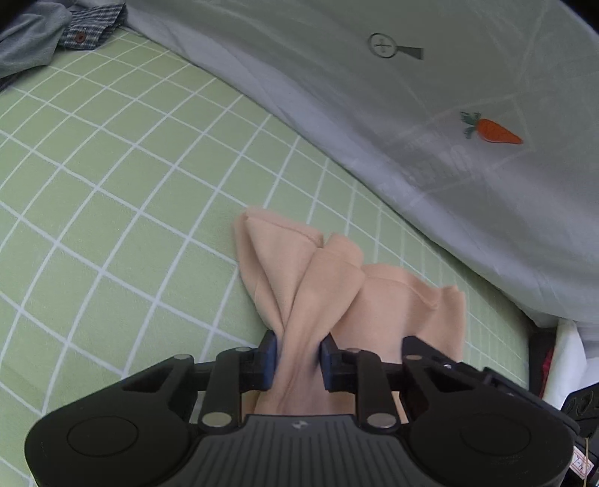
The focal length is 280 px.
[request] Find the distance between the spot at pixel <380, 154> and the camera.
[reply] Close to 0.269 meters.
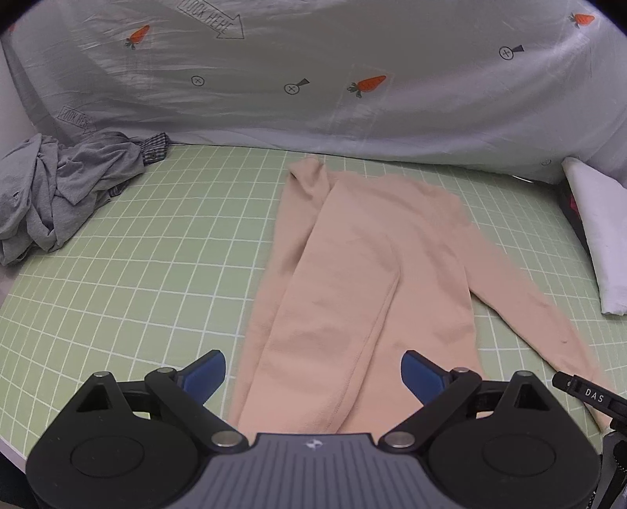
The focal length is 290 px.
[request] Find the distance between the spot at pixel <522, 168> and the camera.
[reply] Close to 0.484 meters.
